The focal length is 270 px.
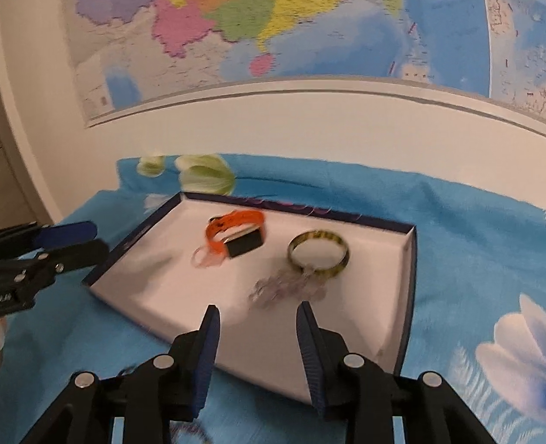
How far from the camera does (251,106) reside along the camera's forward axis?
0.345m

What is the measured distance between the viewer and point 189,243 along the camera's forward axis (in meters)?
0.302

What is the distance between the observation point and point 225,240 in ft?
0.855

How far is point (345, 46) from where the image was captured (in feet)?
0.808

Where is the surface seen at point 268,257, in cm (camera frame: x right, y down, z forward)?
(-0.4, 3.6, 26.8)

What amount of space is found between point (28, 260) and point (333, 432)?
220 millimetres

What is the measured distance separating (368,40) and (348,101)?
8.1cm

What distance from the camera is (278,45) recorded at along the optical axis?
0.908 feet

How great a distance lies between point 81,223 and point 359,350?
0.249 m

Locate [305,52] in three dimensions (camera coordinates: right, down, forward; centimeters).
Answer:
(4.1, -20.2, 27.0)

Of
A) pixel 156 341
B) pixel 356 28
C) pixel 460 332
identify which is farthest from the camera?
pixel 356 28

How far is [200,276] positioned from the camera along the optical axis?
0.844 ft

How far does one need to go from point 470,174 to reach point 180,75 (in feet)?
1.403

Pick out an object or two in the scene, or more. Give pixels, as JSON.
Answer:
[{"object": "watch", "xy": [236, 232]}]

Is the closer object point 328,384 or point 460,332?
point 328,384

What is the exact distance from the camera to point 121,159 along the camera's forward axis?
52.5 cm

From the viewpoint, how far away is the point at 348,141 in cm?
31.5

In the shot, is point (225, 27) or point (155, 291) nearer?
point (155, 291)
